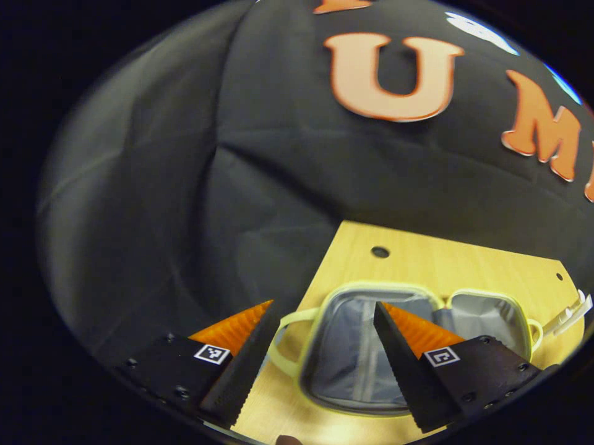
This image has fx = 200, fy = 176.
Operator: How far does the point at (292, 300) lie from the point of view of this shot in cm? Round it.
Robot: 83 cm
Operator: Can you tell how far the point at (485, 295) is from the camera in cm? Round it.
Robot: 25 cm
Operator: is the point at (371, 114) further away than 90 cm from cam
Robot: no
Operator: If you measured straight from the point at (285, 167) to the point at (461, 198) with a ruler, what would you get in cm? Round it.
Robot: 54 cm
